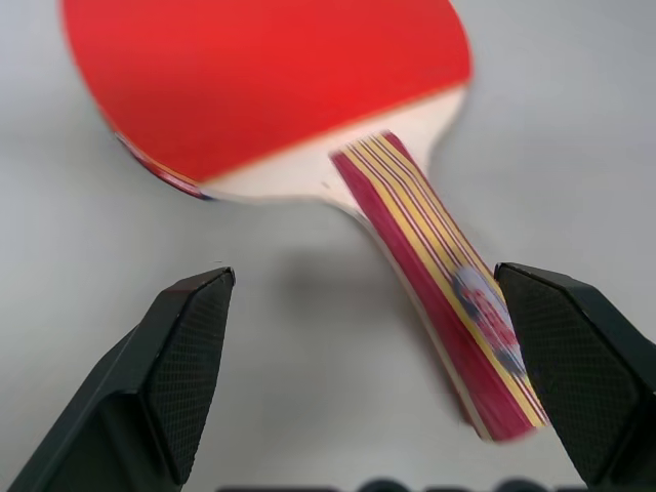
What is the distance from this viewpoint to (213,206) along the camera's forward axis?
6.38 inches

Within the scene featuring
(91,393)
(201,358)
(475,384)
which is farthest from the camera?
(475,384)

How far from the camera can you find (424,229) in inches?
5.80

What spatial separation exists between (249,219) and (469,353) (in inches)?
3.81

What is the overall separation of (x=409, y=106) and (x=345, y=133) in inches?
1.40

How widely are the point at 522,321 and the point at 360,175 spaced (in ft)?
0.287

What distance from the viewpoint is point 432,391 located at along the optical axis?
6.08 inches

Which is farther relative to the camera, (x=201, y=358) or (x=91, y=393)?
(x=201, y=358)

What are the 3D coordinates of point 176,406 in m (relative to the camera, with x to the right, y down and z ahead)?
(-0.025, 0.027, 0.068)

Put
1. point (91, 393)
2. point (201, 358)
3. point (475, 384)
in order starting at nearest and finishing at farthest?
point (91, 393)
point (201, 358)
point (475, 384)

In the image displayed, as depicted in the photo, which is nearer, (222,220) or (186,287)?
(186,287)

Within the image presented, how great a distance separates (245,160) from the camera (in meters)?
0.152

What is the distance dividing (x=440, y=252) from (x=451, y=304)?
0.019 m

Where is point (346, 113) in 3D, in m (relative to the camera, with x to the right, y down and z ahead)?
(0.011, -0.057, 0.172)

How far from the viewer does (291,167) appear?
0.520 ft

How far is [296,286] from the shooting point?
0.515 feet

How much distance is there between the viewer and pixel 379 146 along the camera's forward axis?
0.168 metres

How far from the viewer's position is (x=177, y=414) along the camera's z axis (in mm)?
68

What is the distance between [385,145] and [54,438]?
0.149m

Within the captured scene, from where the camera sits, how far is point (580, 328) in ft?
0.231

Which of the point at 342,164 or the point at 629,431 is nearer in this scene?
the point at 629,431

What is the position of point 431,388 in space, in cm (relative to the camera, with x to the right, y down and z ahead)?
(4.2, 5.6, 15.5)

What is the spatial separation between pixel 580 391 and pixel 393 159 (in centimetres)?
11.4
